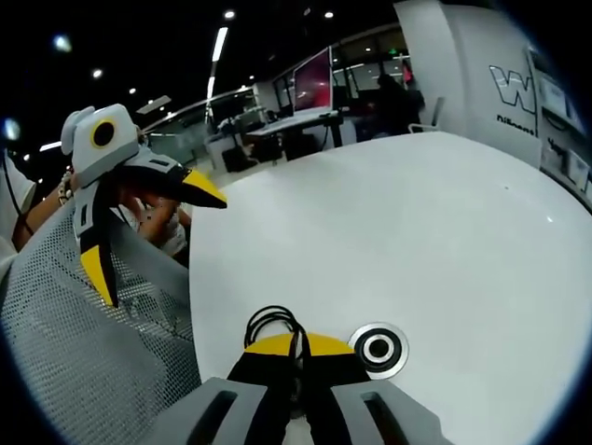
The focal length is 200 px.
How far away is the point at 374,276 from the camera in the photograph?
0.542ft

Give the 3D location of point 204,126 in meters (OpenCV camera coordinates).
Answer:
(-2.018, -2.159, 3.699)

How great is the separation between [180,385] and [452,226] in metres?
0.342

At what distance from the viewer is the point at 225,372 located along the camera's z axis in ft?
0.379

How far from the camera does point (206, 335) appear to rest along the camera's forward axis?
14.8 centimetres

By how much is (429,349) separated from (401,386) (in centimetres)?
3.5

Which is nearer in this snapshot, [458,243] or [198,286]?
[458,243]

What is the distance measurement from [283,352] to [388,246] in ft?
0.520

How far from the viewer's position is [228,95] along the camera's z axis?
3507mm

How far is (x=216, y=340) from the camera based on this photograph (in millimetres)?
142

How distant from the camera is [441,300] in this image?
123 mm

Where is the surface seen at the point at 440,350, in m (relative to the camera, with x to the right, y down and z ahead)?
(0.104, 0.089, 0.091)

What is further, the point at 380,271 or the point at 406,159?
the point at 406,159

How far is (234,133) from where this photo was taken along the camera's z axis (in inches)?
111.14

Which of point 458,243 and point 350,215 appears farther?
point 350,215

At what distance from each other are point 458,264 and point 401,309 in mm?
83

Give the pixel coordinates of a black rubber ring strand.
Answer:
(294, 325)

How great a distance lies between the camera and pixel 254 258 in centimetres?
22.3
